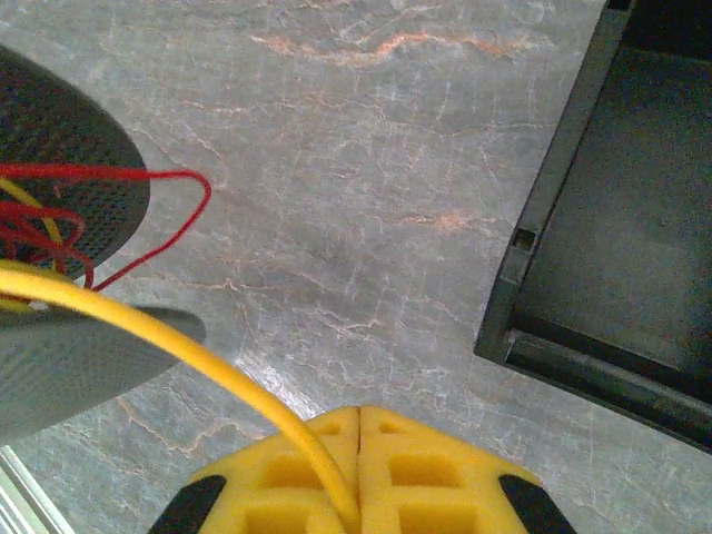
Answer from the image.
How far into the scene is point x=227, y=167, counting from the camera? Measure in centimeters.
~29.7 centimeters.
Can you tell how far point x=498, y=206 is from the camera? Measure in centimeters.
~23.7 centimeters.
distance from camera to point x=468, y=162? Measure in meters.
~0.243 meters.
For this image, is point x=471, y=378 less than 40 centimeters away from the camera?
Yep.
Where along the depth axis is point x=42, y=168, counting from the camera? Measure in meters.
~0.114 meters.
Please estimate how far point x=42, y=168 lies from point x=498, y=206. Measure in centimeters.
~20.2 centimeters.
